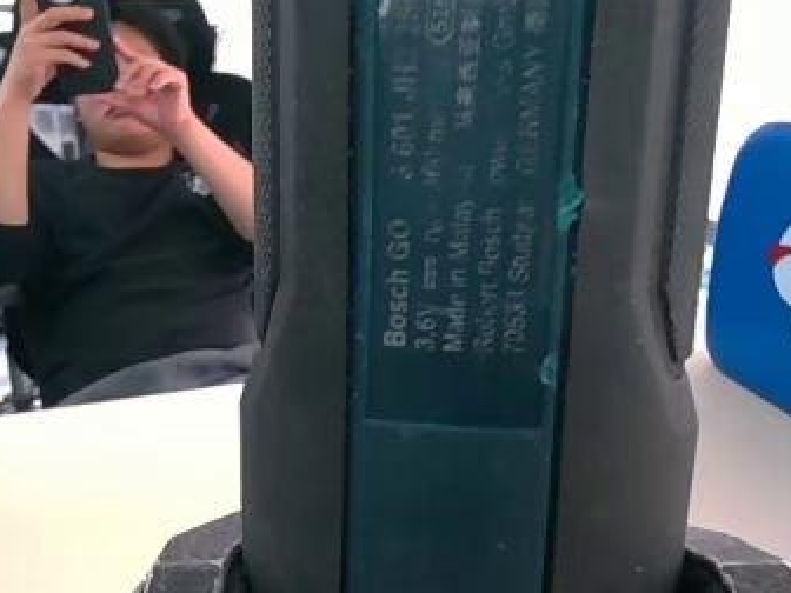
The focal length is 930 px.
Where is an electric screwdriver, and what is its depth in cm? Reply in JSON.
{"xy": [490, 55], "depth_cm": 6.0}
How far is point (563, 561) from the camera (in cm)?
6.7
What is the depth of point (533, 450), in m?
0.065
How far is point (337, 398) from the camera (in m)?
0.066
